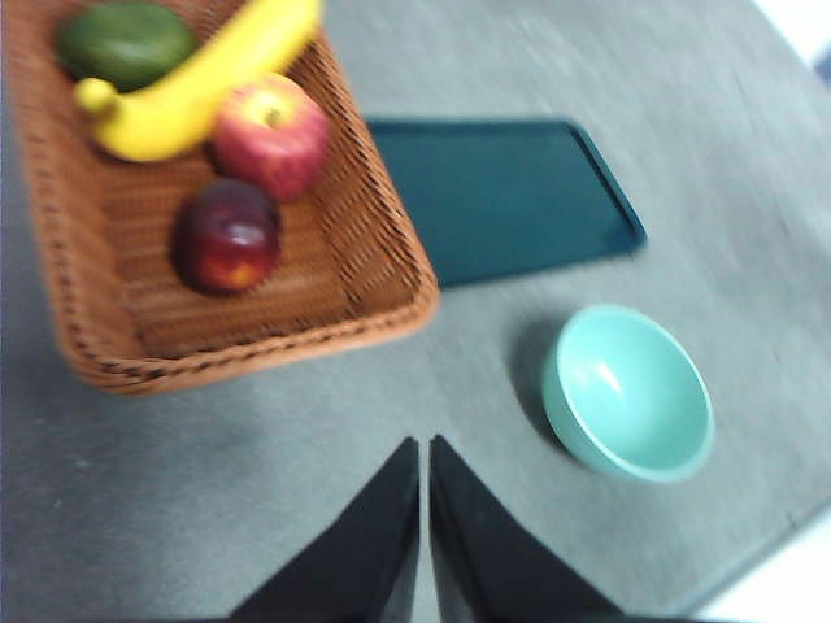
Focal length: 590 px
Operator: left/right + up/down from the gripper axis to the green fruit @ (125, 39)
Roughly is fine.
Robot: 18 cm to the left, then 10 cm up.
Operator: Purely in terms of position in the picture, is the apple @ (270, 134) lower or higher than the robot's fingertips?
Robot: Higher.
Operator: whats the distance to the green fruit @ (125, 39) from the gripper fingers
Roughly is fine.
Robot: Around 36 cm.
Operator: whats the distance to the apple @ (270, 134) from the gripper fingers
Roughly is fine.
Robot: Around 28 cm.
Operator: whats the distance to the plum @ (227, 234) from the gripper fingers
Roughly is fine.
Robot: Around 23 cm.
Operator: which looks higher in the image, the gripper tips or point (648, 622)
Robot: The gripper tips.
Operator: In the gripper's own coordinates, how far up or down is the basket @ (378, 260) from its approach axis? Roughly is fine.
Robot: 3 cm down.
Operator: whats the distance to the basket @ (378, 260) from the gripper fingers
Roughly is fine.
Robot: Around 26 cm.
